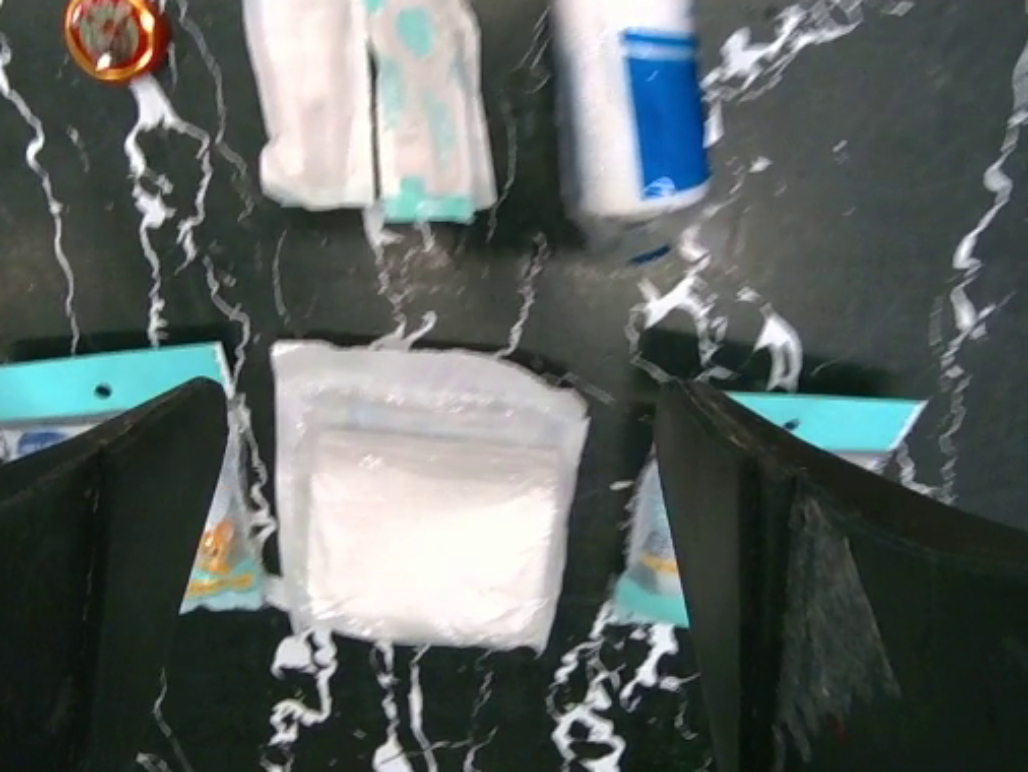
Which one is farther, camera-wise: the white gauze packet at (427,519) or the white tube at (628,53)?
the white gauze packet
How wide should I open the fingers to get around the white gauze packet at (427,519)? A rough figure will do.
4 inches
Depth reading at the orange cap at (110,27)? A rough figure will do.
8 inches
